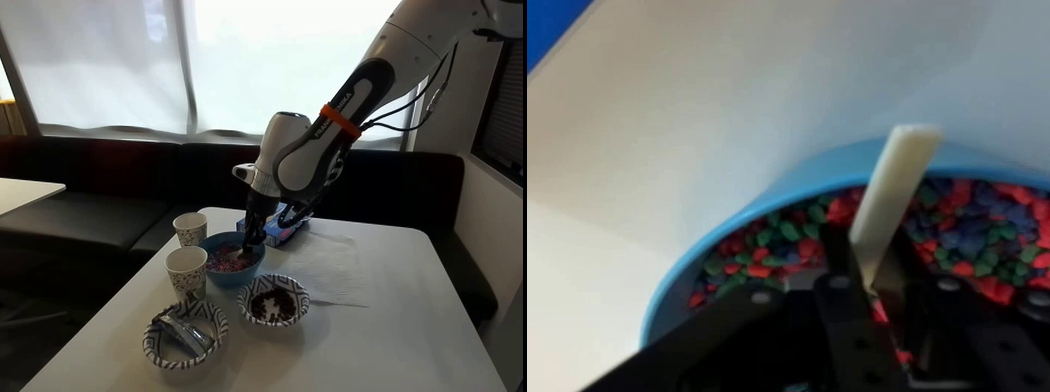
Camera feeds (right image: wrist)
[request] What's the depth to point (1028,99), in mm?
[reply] 190
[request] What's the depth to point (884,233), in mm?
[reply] 150
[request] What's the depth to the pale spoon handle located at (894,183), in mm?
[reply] 137
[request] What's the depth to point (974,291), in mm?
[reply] 129
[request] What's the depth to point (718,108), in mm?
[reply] 196
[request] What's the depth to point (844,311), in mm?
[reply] 115
